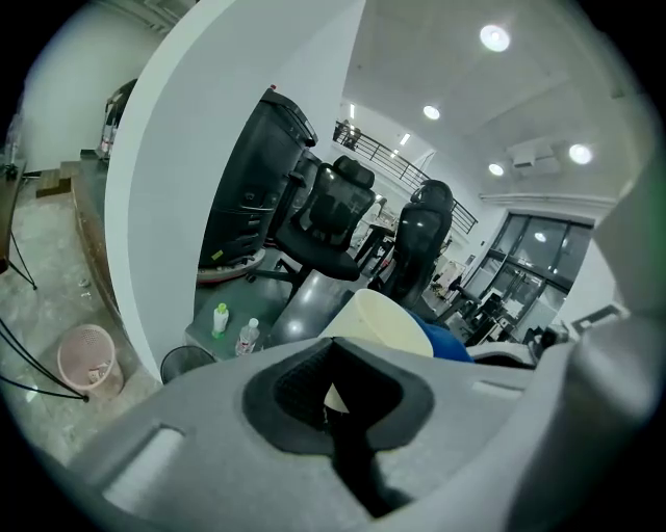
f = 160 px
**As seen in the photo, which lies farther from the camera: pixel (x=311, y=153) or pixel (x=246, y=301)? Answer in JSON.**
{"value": "pixel (x=311, y=153)"}

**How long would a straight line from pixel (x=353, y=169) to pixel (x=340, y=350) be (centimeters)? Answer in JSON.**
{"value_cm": 132.4}

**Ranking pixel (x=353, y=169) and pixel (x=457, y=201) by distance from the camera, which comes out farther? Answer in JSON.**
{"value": "pixel (x=457, y=201)"}

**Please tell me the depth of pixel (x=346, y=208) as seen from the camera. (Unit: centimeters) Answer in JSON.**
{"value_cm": 116.5}

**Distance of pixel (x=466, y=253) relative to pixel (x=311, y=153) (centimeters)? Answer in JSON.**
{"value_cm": 675.2}

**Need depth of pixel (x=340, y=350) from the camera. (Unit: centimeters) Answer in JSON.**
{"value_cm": 9.6}

